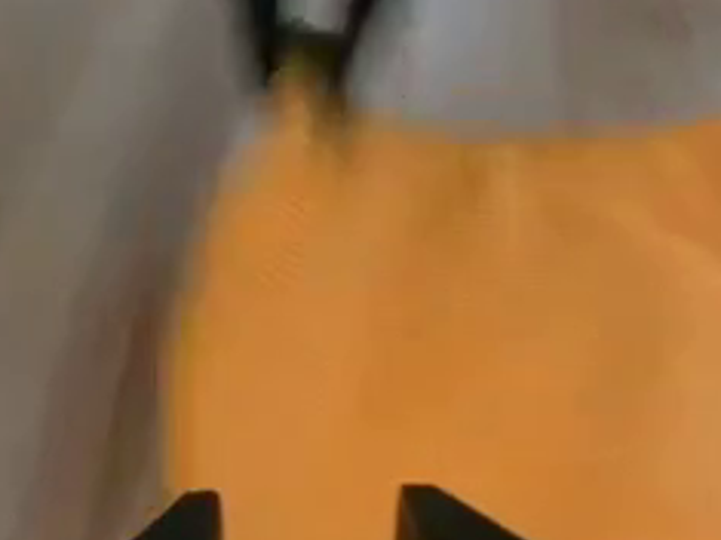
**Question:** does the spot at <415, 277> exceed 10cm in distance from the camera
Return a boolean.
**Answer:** true

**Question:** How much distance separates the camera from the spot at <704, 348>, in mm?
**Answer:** 238mm

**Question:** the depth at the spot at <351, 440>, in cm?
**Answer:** 19.6cm

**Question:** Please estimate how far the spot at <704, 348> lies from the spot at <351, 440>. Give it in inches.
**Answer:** 3.6in

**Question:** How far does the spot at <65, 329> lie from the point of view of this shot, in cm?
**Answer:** 20.6cm

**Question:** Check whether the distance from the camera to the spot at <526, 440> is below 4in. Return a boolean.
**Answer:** false

